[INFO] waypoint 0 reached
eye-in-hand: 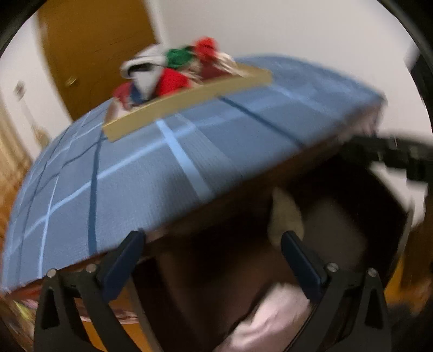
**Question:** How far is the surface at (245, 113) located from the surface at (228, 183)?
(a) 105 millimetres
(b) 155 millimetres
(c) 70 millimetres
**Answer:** a

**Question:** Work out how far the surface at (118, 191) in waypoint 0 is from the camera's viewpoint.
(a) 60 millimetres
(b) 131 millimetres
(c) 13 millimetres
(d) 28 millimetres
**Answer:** b

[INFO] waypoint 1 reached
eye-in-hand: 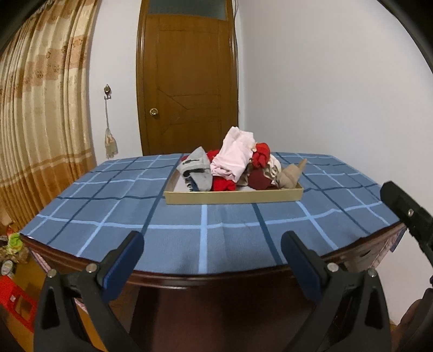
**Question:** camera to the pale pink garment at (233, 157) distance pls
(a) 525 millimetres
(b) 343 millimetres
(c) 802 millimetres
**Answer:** b

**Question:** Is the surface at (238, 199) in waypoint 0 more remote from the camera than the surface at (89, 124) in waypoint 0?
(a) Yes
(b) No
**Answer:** b

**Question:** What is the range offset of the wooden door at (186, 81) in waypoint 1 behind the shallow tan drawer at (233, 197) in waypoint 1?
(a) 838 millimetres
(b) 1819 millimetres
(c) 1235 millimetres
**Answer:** a

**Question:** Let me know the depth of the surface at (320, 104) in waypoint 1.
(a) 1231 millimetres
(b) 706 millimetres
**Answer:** b

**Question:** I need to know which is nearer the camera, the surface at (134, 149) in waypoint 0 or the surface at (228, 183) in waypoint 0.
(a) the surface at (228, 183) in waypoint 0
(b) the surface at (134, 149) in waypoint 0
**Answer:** a

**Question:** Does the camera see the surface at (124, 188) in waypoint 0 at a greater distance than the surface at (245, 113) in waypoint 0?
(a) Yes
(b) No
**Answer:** b

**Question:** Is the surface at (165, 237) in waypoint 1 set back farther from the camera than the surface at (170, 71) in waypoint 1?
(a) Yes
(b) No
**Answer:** b

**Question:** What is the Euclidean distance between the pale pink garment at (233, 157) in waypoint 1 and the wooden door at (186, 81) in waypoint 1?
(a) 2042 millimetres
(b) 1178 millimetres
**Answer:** b

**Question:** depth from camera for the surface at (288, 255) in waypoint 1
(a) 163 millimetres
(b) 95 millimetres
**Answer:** b

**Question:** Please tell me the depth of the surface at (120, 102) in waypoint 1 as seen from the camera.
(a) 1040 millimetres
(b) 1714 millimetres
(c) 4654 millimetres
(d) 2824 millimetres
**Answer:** a

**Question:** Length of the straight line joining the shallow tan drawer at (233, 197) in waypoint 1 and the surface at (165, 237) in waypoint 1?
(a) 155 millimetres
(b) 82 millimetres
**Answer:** a

